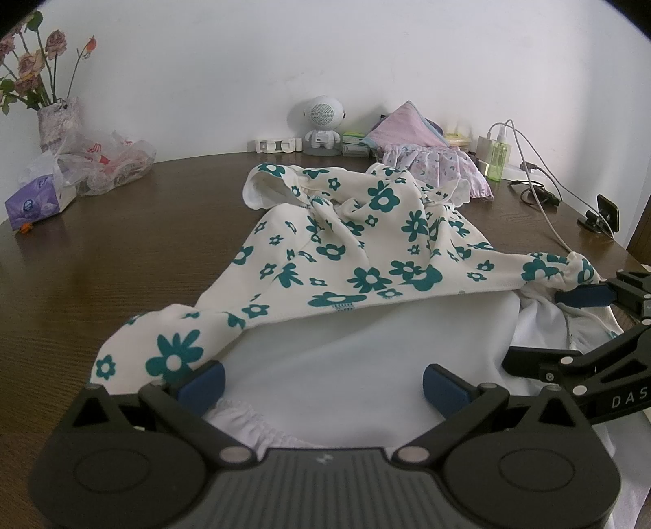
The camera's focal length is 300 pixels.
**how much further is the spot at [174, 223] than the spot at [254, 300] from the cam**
approx. 13.1 cm

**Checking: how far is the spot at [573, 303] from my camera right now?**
approx. 18.9 cm

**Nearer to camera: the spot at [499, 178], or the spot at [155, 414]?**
the spot at [155, 414]

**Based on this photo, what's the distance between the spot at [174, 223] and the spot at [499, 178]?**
approx. 61.4 cm

